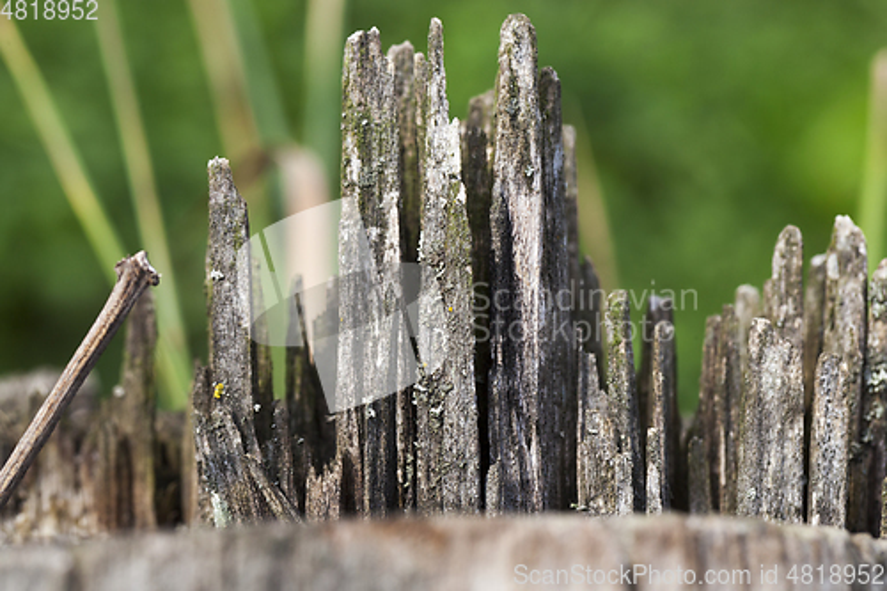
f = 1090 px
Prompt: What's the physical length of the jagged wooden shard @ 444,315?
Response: ~9.3 centimeters

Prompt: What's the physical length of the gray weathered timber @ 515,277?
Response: ~9.7 centimeters

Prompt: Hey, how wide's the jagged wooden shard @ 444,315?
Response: ~1.0 centimeters

